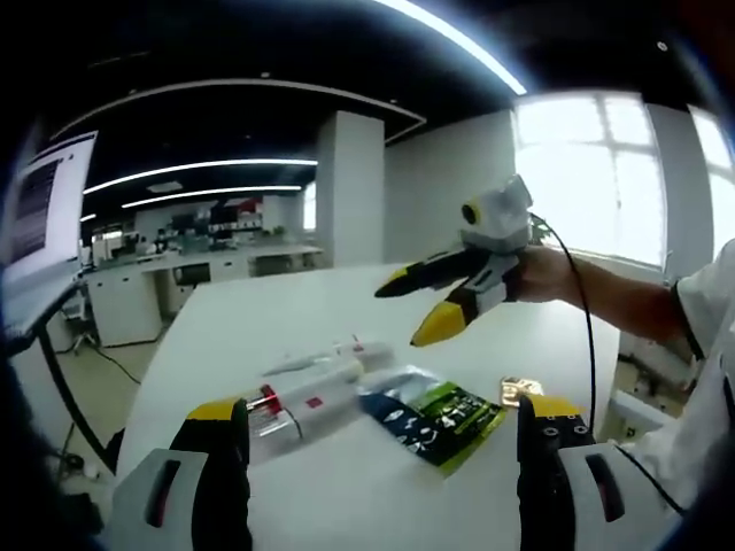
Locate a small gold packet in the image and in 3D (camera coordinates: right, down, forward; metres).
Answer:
(517,390), at (0.185, 0.135, 0.266)

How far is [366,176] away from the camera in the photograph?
9.521 feet

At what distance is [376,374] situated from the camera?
12.84 inches

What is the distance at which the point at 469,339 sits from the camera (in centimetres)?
43.5

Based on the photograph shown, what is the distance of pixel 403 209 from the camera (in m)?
3.688

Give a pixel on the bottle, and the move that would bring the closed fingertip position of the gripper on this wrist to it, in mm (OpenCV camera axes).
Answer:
[301,403], offset (-76, 66, 97)

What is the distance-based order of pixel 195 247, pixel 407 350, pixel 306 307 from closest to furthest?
pixel 407 350 → pixel 306 307 → pixel 195 247

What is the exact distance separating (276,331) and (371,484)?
372 mm

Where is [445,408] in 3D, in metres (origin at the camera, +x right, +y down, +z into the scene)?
(0.076, 0.135, 0.248)

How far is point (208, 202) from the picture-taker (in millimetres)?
3969

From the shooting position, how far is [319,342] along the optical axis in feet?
1.386

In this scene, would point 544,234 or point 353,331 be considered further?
point 544,234

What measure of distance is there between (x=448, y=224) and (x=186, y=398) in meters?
3.212

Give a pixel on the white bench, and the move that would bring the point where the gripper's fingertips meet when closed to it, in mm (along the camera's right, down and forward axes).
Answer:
[230,333], offset (-305, 41, 309)

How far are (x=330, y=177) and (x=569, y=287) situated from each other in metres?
3.064

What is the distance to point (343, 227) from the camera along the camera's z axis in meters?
2.903

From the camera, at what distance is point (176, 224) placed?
11.936 feet

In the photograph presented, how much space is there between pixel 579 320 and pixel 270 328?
30.75 inches

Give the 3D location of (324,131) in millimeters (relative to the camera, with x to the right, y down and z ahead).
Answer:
(-752, -2202, 2816)

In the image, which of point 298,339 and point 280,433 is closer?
point 280,433
